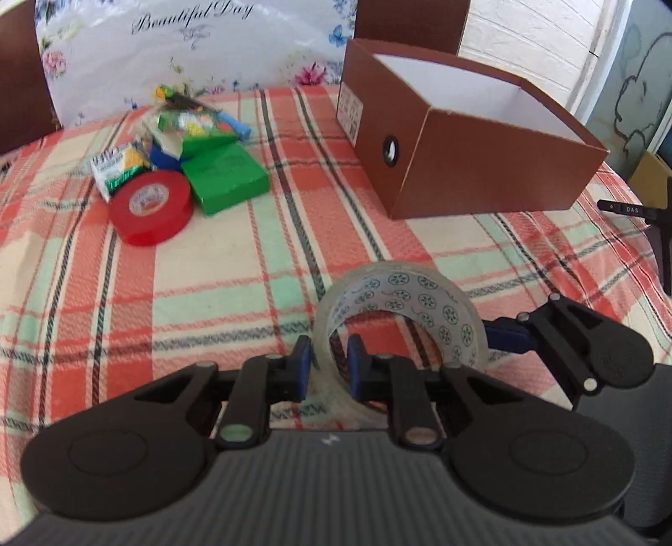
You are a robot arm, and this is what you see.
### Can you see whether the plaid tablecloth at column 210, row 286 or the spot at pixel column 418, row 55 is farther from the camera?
The spot at pixel column 418, row 55 is deeper.

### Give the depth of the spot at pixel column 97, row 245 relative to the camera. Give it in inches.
I'd estimate 7.9 in.

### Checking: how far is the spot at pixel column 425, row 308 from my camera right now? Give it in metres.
Around 0.175 m.

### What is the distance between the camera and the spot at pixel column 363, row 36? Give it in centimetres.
The depth is 38.1 cm.

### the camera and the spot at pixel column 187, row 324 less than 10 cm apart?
nope

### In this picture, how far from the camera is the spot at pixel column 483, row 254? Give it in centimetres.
Somewhere near 24.2 cm.

